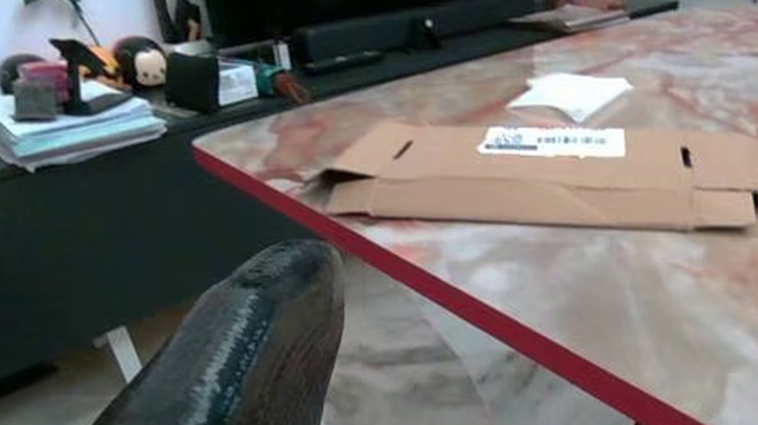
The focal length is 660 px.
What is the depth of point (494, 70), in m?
0.730
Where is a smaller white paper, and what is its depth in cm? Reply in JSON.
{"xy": [580, 96], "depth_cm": 59.6}
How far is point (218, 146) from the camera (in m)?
0.555
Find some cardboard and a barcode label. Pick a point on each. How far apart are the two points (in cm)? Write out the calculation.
Cardboard: at (427, 172), depth ≈ 42.9 cm
Barcode label: at (547, 143), depth ≈ 46.8 cm
Offset in the image plane ≈ 8.8 cm
Depth offset = 46.8 − 42.9 = 3.9 cm
Straight-line distance = √(offset in the image plane² + depth offset²) = √(8.8² + 3.9²) = 9.6 cm
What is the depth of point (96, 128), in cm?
103.9
